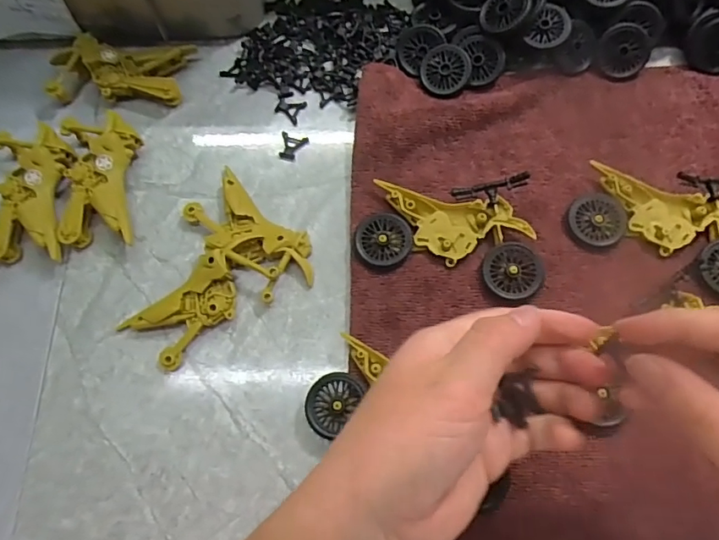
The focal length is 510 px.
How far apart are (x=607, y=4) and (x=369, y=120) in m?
0.197

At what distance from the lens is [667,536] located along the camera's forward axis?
0.275 meters

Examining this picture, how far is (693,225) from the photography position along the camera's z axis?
0.333 metres

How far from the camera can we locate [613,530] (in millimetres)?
280

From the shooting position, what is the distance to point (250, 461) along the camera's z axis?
0.978 ft

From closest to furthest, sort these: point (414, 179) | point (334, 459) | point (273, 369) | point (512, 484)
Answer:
point (334, 459) → point (512, 484) → point (273, 369) → point (414, 179)

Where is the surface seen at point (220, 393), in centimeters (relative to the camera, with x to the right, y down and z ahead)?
(-8.6, 7.6, 31.5)

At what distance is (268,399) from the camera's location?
31.4 centimetres

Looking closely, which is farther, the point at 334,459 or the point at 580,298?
the point at 580,298

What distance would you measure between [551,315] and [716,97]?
0.268 meters

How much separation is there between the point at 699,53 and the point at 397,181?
251mm

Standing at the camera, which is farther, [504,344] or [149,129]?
[149,129]

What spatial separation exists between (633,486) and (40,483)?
340 mm

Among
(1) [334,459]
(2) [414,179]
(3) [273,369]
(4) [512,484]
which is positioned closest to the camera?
(1) [334,459]

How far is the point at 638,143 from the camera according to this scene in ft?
1.190

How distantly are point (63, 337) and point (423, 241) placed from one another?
240 mm

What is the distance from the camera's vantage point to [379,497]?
0.184 meters

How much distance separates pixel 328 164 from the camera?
0.370 m

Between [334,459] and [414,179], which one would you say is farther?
[414,179]

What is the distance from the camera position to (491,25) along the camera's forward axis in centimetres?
37.4

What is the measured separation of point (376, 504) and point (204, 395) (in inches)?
6.51

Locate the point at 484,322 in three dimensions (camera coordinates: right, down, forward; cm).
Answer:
(5.1, 2.2, 20.8)

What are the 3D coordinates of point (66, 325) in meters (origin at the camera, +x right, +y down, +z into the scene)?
(-0.190, 0.036, 0.331)
